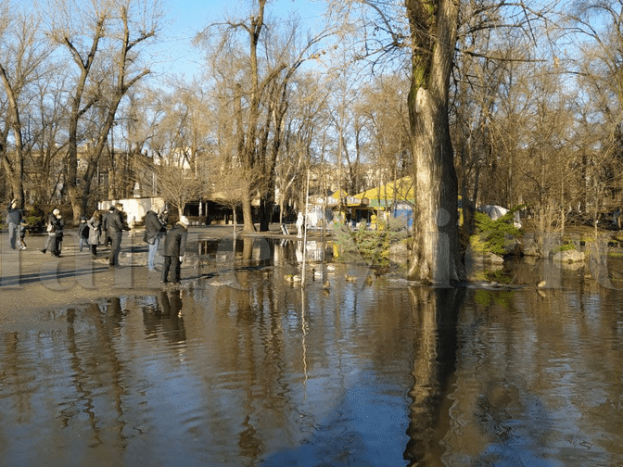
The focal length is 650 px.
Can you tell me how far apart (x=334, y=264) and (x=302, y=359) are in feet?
42.0

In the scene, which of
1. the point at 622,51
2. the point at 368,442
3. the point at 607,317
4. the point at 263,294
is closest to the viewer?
the point at 368,442

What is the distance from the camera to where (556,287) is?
15.0 metres

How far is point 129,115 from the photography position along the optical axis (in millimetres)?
51991

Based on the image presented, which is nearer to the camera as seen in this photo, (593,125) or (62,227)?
(62,227)

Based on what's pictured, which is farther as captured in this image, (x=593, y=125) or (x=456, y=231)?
(x=593, y=125)

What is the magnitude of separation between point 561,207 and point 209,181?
126ft

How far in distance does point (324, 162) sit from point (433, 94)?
47985 millimetres

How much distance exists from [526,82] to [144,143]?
5162cm

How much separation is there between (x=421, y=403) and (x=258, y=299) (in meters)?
6.82

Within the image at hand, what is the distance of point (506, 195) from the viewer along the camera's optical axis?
1527 inches

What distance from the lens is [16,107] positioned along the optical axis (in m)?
40.2

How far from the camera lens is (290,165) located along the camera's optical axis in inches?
1927

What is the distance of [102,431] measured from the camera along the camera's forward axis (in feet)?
16.8

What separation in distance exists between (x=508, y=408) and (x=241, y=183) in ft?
114

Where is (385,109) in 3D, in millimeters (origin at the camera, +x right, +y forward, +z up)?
(4133, 36278, 6945)

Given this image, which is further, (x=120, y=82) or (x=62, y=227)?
(x=120, y=82)

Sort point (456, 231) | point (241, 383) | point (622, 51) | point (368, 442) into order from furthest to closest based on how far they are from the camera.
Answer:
point (622, 51), point (456, 231), point (241, 383), point (368, 442)

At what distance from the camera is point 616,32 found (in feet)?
108

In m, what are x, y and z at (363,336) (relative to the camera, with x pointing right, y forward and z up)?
(0.71, 8.87, -1.40)

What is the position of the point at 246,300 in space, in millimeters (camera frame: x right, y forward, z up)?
(-1233, 12268, -1266)

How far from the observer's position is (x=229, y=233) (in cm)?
4285

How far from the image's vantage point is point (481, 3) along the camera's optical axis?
14.3 metres
